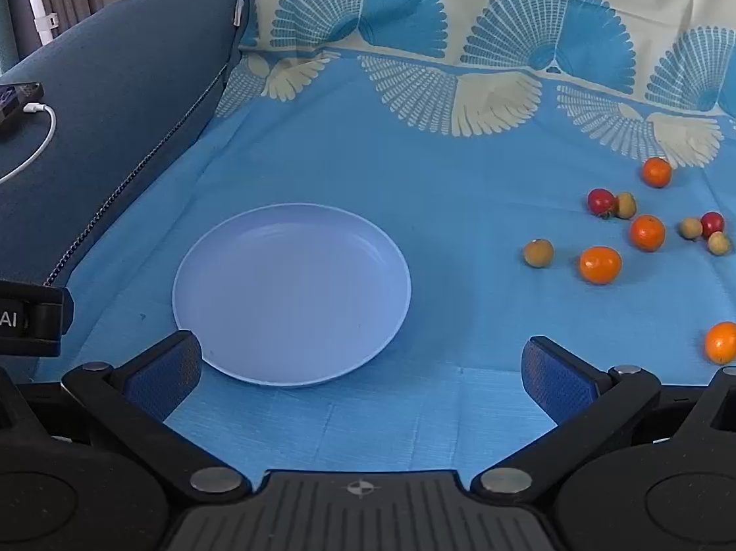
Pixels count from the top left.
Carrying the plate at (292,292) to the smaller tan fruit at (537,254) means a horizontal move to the right in the frame.
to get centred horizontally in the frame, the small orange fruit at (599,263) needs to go left.
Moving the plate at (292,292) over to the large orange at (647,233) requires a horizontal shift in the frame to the right.
